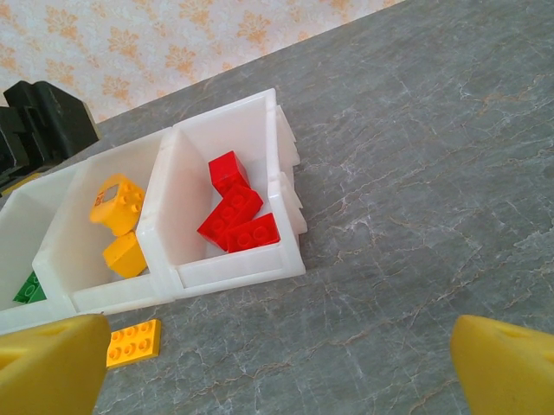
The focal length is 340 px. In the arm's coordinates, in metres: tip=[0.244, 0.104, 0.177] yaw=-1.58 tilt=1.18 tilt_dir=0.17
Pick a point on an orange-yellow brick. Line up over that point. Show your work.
Orange-yellow brick: pixel (135, 343)
Where the gripper would land: (387, 413)
Gap right in the picture ≈ -0.210 m
Gap up in the picture ≈ 0.064 m
Picture right, in the arm's axes = (cos(yaw), sin(yaw)) = (cos(-1.58), sin(-1.58)) = (-0.009, -1.000)
Picture up, in the arm's axes = (-sin(yaw), cos(yaw)) = (1.000, -0.009)
Move = gap right * picture right + gap up * picture up = -0.210 * (-0.009, -1.000) + 0.064 * (1.000, -0.009) = (0.066, 0.209) m
Goal = tip + move = (0.244, 0.104) + (0.066, 0.209) = (0.310, 0.313) m
Distance to move = sqrt(0.066^2 + 0.209^2) = 0.219 m
Lined up already (within 0.02 m)? 0.219 >= 0.02, so no
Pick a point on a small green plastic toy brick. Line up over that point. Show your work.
Small green plastic toy brick: pixel (31, 293)
Where the gripper would land: (387, 413)
Gap right in the picture ≈ -0.364 m
Gap up in the picture ≈ 0.131 m
Picture right, in the arm's axes = (cos(yaw), sin(yaw)) = (cos(-1.58), sin(-1.58)) = (-0.009, -1.000)
Picture up, in the arm's axes = (-sin(yaw), cos(yaw)) = (1.000, -0.009)
Move = gap right * picture right + gap up * picture up = -0.364 * (-0.009, -1.000) + 0.131 * (1.000, -0.009) = (0.134, 0.363) m
Goal = tip + move = (0.244, 0.104) + (0.134, 0.363) = (0.378, 0.467) m
Distance to move = sqrt(0.134^2 + 0.363^2) = 0.387 m
Lined up already (within 0.02 m)? 0.387 >= 0.02, so no
